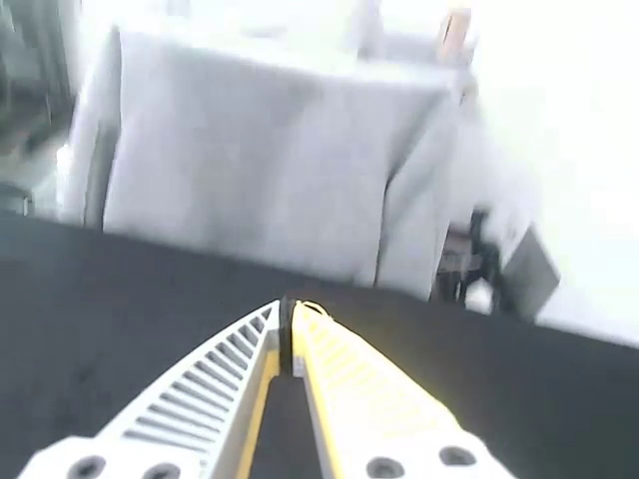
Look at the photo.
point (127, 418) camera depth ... 8.1 centimetres.
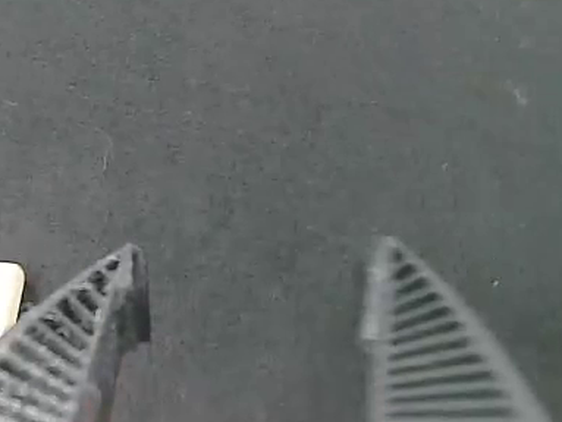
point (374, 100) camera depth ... 27.2 centimetres.
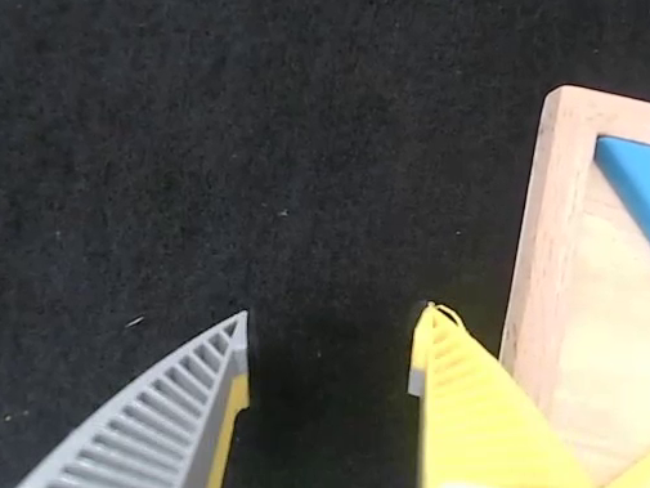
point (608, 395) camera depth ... 14.4 centimetres.
